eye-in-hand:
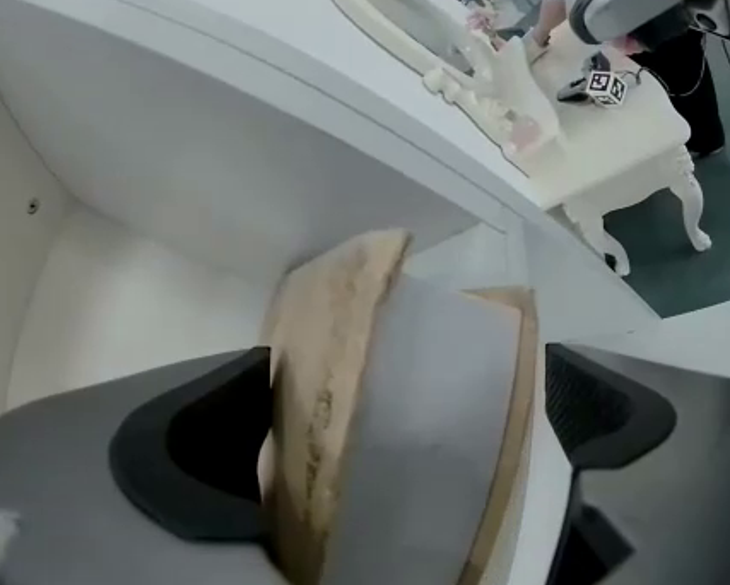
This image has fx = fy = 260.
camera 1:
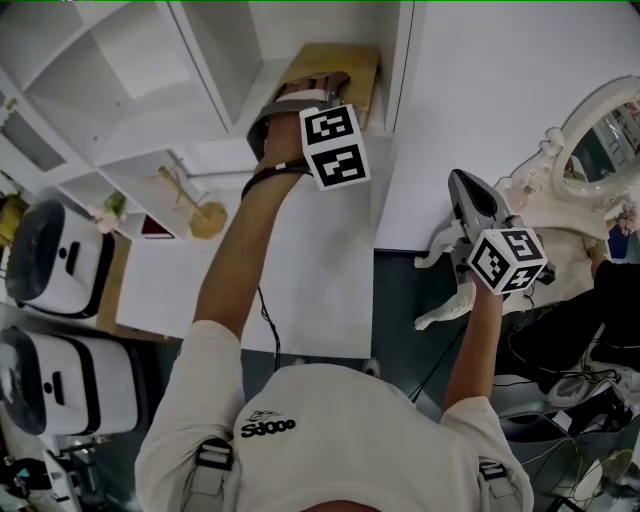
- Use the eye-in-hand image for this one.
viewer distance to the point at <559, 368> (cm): 8
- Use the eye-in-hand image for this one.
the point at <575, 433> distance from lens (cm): 7
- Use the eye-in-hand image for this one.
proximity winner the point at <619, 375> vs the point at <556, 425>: point at <619, 375>
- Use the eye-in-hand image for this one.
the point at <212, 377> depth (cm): 7
